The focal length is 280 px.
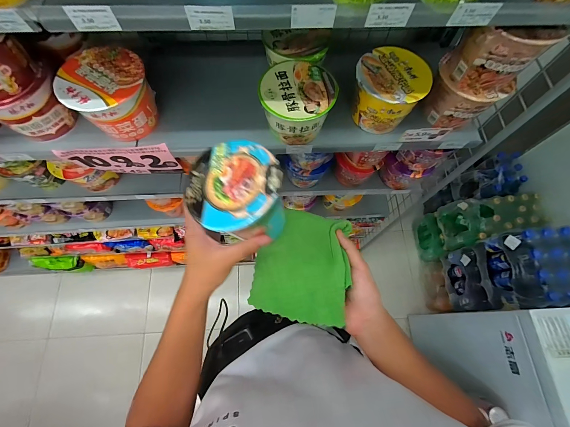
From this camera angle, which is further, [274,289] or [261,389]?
[274,289]

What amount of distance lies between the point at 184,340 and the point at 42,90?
496 mm

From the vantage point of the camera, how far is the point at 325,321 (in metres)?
0.366

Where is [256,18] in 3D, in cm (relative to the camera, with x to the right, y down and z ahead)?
(-3.5, -23.5, 33.2)

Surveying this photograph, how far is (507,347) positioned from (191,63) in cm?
123.6

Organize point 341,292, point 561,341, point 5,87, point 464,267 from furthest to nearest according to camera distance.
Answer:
point 464,267, point 561,341, point 5,87, point 341,292

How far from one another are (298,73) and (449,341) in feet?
4.146

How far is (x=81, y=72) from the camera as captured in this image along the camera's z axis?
478mm

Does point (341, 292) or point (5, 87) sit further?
point (5, 87)

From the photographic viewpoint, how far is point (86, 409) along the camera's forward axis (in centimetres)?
138.9

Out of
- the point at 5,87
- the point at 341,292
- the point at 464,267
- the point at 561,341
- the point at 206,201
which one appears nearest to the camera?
the point at 206,201

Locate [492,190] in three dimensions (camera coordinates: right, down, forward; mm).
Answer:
(995, -112, 1322)

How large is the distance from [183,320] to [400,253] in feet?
5.133

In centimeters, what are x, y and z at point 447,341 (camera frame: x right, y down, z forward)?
(71.3, 56.4, 120.7)

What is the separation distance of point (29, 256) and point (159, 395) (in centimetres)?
135.3

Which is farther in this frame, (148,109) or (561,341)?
(561,341)

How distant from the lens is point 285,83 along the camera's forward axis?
499 millimetres

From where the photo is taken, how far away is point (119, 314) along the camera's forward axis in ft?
5.153

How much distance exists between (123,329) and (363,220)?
1445 mm

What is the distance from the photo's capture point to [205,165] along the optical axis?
0.311 meters

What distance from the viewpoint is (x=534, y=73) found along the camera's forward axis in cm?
49.7

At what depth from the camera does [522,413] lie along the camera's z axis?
2.810ft

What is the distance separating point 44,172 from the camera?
70.5 cm
